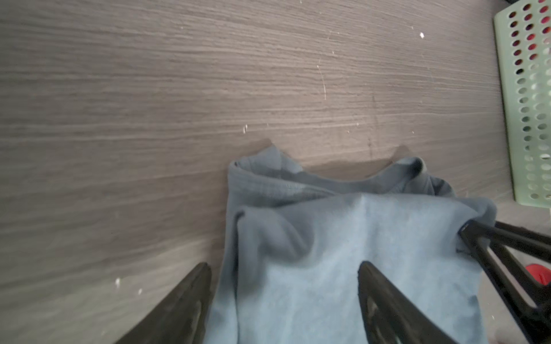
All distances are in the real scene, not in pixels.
Operator: What's the distance between the spot at pixel (x=374, y=282) and the spot at pixel (x=159, y=56)? No need to be exact. Answer in a sentence.
Robot: distance from the spot at pixel (x=374, y=282) to the spot at pixel (x=159, y=56) is roughly 165 millimetres
Operator: From the viewpoint of this shot, is the spot at pixel (x=401, y=317) under 40 millimetres away? (Y/N)
Robot: N
Operator: Along the optical axis, what's the offset from the spot at pixel (x=248, y=27) to the spot at pixel (x=487, y=157)? No need to be exact. Answer in a sentence.
Robot: The additional distance from the camera to the spot at pixel (x=487, y=157), beyond the spot at pixel (x=248, y=27), is 153 millimetres.
